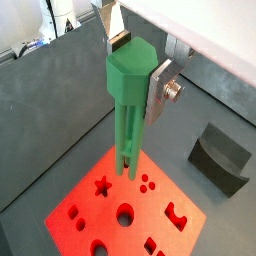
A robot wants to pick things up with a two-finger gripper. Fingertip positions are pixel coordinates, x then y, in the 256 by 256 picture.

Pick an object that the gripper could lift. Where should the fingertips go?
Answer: [[213, 183], [225, 166]]

